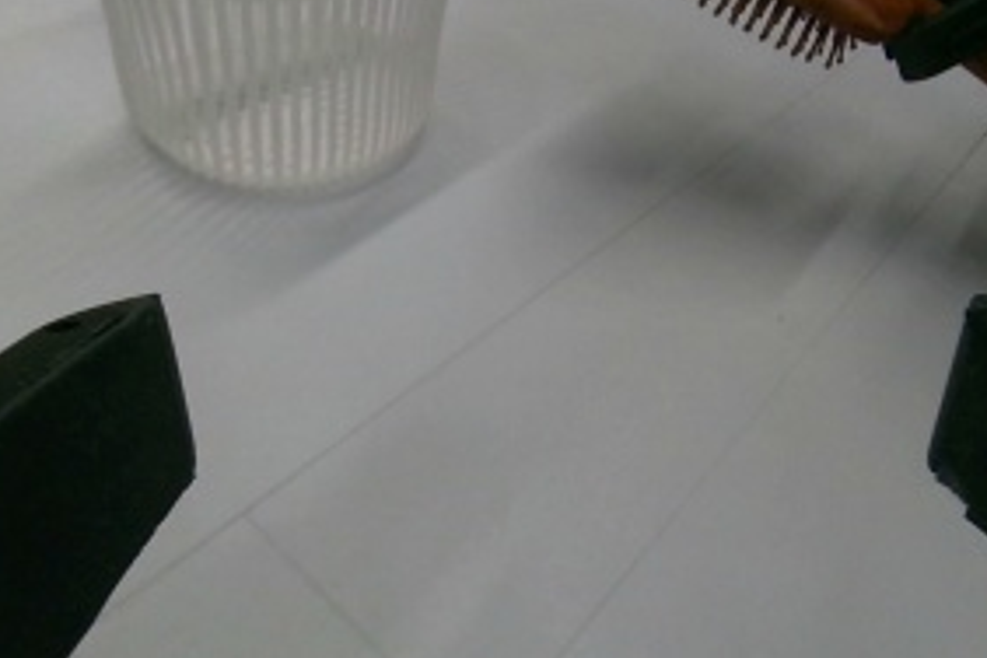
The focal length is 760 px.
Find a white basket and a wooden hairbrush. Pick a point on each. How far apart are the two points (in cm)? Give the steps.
White basket: pixel (274, 61), depth ≈ 24.8 cm
Wooden hairbrush: pixel (831, 12), depth ≈ 28.2 cm
Offset in the image plane ≈ 20.1 cm
Depth offset = 28.2 − 24.8 = 3.4 cm
Total distance = √(offset in the image plane² + depth offset²) = √(20.1² + 3.4²) = 20.4 cm
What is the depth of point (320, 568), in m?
0.212
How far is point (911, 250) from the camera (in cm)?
37.2
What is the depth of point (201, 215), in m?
0.281
